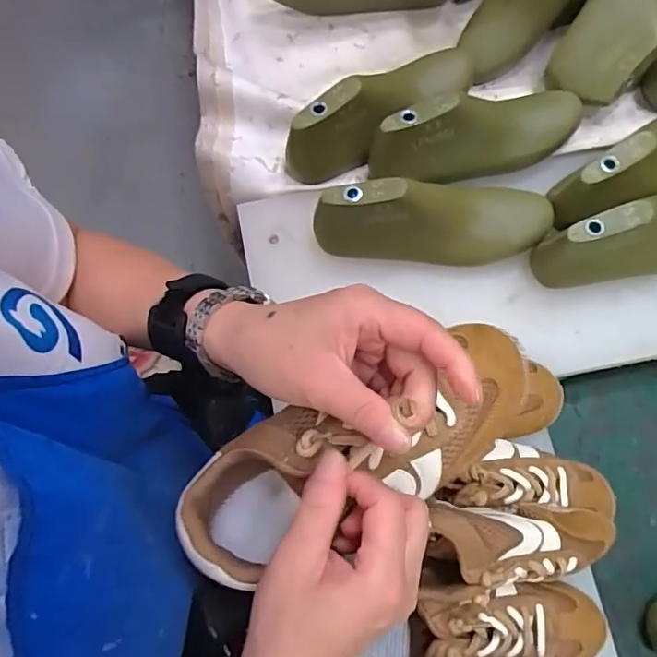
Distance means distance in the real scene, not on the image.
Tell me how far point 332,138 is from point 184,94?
122.1 cm

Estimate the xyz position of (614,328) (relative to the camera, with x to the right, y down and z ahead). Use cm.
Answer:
(27.8, 0.0, 52.8)

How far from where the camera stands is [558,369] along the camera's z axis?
0.527 meters

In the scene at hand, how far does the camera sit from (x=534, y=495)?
0.432 m

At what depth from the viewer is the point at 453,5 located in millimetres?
655

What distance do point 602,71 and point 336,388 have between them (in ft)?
1.664

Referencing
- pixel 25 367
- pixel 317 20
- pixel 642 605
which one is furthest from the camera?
pixel 317 20

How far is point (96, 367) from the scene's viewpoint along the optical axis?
27.1cm

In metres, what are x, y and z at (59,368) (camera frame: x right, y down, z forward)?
(-0.124, 0.019, 0.251)

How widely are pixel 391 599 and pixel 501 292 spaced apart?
373mm

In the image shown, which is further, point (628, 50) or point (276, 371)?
point (628, 50)

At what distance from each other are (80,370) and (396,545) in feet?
0.556

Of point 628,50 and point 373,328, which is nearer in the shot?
point 373,328

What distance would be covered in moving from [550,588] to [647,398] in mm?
237

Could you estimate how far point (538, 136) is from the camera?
0.562 meters

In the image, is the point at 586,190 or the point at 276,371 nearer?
the point at 276,371

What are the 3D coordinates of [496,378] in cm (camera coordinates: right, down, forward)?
(9.9, 2.9, 31.7)

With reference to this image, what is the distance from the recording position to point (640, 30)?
528 millimetres

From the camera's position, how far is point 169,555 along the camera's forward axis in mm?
280

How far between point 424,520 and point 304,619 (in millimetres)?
74

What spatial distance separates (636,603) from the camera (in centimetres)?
49.7

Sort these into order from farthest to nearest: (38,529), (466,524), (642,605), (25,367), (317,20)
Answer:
(317,20) → (642,605) → (466,524) → (25,367) → (38,529)

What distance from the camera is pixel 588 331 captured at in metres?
0.530
